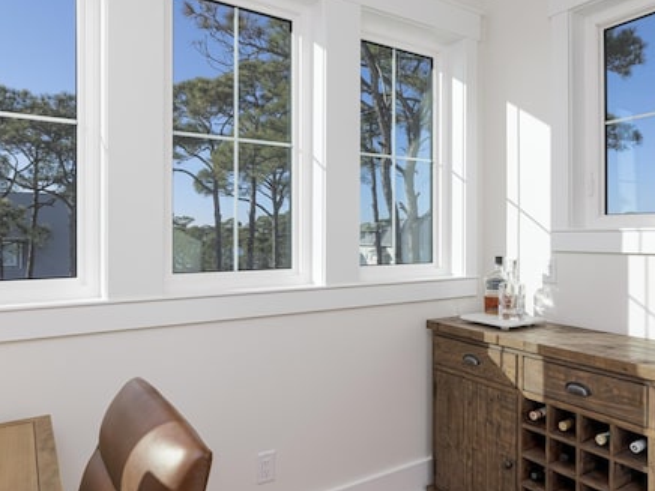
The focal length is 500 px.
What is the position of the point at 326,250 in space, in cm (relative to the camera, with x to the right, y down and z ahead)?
(0, 2, 217)

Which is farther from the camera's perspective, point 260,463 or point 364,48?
point 364,48

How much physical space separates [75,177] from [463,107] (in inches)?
72.3

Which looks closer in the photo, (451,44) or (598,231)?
(598,231)

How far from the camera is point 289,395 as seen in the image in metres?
2.08

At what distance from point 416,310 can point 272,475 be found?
970 mm

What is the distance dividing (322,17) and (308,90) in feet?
1.02

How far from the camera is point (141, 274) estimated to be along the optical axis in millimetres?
1785

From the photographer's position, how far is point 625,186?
2.11 metres

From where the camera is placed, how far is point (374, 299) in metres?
2.28

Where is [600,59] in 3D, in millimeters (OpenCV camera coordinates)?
(1231, -841, 2204)

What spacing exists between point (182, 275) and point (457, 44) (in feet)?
5.95

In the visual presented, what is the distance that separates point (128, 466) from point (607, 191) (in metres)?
2.12

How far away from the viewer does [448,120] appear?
2639 millimetres

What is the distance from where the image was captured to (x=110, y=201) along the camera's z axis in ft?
5.69

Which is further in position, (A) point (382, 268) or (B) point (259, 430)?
(A) point (382, 268)

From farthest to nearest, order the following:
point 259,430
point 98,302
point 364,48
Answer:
point 364,48 → point 259,430 → point 98,302

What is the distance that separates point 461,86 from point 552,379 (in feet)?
5.04

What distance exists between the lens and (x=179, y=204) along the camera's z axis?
1.98m

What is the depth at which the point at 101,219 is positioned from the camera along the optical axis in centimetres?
176

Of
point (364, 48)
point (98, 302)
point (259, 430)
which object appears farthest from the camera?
point (364, 48)

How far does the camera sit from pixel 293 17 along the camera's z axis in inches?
86.1

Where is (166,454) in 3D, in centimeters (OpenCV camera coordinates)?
(-28, 37, 91)
